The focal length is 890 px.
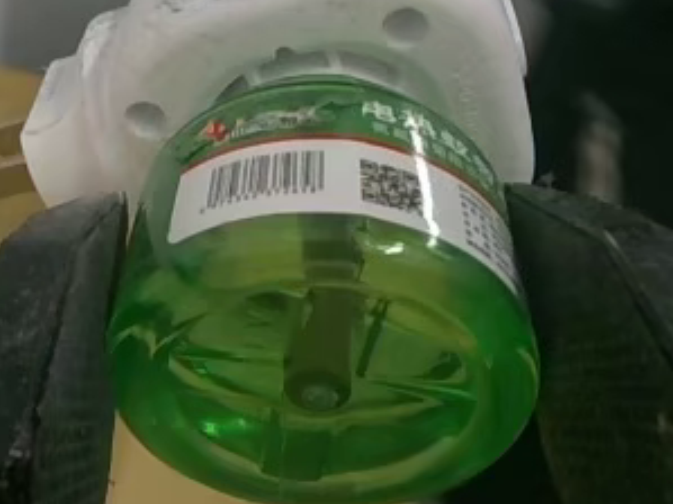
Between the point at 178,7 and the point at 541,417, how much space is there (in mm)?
59

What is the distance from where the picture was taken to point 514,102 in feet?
0.367

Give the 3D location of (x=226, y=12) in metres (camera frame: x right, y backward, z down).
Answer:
(-0.013, -0.100, -0.027)

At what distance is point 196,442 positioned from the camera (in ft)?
0.313

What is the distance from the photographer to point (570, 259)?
0.279 feet

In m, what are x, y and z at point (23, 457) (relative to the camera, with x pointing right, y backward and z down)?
(-0.022, -0.061, 0.014)

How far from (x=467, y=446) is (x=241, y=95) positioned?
0.043 m

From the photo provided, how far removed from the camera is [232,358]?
8.7 cm

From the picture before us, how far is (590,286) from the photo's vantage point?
8.1cm

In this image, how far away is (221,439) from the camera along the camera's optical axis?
0.096m

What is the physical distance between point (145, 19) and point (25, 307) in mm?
45

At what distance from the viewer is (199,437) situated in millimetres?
95

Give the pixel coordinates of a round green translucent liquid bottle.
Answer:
(322, 311)

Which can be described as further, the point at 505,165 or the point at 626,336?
the point at 505,165

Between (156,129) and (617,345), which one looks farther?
(156,129)

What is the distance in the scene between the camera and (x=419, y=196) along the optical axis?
8.3cm

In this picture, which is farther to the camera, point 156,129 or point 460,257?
point 156,129

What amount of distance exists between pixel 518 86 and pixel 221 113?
0.130ft
